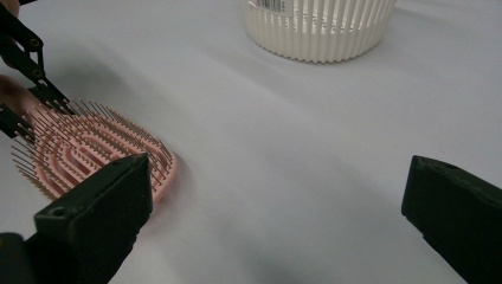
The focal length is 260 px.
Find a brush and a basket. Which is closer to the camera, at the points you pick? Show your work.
Brush: pixel (89, 152), depth ≈ 18.6 cm
Basket: pixel (320, 27), depth ≈ 20.8 cm
Depths: 18.6 < 20.8
Answer: brush
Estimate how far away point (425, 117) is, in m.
0.187
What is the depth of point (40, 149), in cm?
18.6
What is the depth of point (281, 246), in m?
0.143
